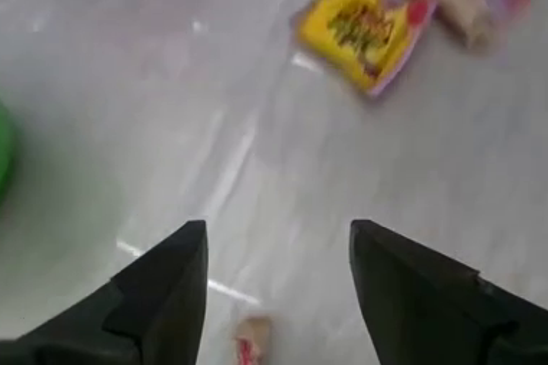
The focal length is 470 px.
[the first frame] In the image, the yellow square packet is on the right.
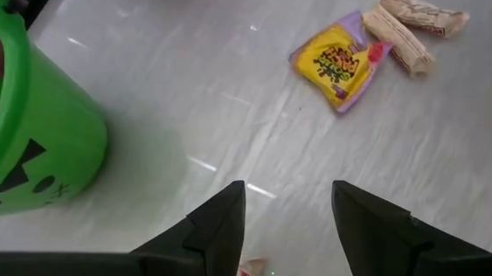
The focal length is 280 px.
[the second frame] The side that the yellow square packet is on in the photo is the right.
